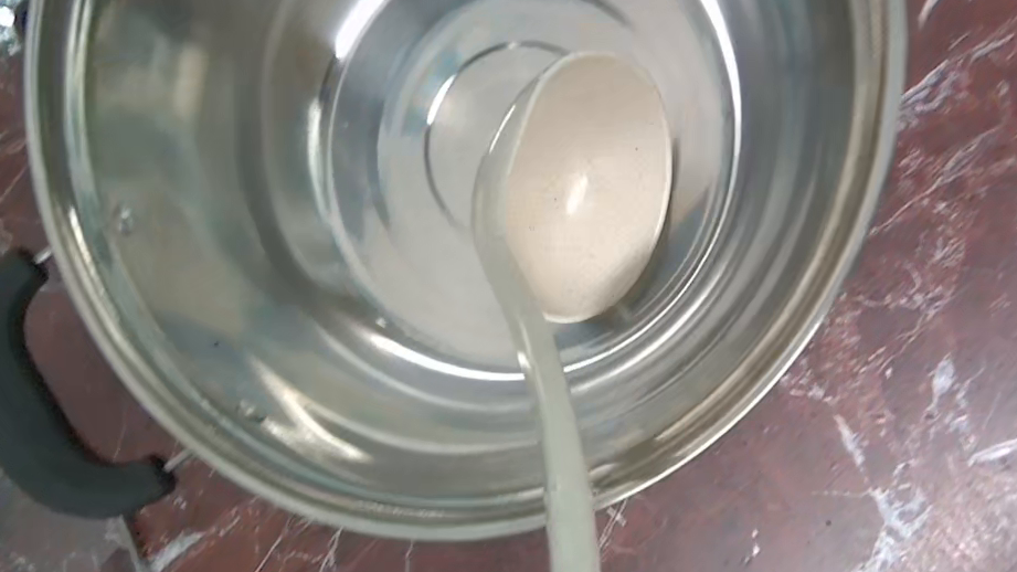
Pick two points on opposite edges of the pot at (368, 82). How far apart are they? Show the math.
True size ≈ 25.6 cm
Endpoints: (27, 82), (901, 82)
Size in the image = 901 - 27 = 874 px
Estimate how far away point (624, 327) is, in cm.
30.7
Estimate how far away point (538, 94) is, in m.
0.231
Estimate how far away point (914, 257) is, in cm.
30.8
